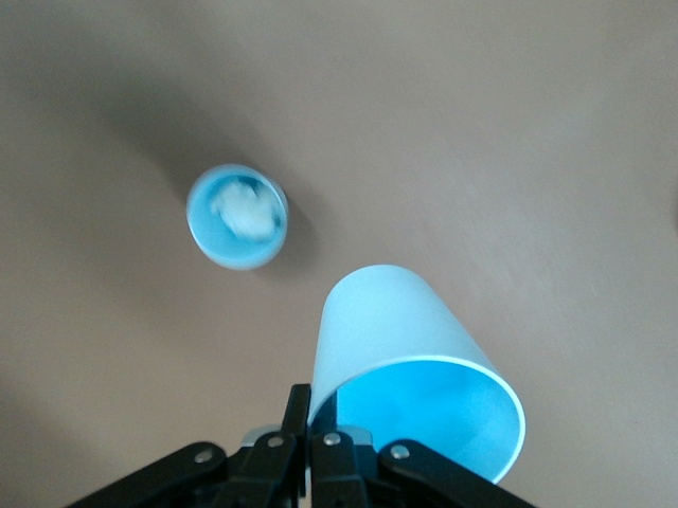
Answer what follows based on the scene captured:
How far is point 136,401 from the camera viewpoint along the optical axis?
1.516 ft

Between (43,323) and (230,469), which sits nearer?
(230,469)

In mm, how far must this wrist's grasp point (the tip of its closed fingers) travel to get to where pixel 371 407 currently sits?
39

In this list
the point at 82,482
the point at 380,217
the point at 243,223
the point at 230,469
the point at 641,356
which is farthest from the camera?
the point at 82,482

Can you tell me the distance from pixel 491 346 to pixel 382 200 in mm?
193

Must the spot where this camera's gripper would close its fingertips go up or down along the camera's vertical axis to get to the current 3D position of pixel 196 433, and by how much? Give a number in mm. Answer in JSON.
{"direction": "down", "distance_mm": 146}

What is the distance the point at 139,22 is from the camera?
1.199 ft

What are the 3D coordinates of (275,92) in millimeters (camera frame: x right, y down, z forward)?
(-60, -150, 375)

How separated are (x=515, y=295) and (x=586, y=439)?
0.645 feet

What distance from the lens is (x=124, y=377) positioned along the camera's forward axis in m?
0.455

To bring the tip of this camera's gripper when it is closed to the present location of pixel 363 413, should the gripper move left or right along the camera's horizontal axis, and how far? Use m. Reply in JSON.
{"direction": "right", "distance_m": 0.021}

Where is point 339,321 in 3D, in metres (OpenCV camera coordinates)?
(-0.001, 0.027, 0.168)

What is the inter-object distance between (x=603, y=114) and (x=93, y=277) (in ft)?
1.722

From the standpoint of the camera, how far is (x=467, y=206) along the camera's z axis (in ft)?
1.298

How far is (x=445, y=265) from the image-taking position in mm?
411

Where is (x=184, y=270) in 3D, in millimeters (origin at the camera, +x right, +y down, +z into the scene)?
(-162, 15, 422)

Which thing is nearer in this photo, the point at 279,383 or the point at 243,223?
the point at 243,223

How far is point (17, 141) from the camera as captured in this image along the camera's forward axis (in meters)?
0.395

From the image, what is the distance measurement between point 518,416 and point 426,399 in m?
0.055

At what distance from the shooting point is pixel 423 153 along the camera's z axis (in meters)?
0.385

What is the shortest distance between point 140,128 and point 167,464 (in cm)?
36.3

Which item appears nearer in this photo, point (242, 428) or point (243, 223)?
point (243, 223)

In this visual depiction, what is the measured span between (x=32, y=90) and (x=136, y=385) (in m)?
0.317

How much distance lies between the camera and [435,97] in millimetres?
372

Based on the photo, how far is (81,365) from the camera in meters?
0.453

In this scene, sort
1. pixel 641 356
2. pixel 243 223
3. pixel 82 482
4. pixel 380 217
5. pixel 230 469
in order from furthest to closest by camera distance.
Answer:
pixel 82 482 > pixel 641 356 > pixel 380 217 > pixel 243 223 > pixel 230 469

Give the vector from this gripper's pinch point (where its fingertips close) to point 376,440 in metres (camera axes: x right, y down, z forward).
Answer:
(0.026, 0.022, 0.015)
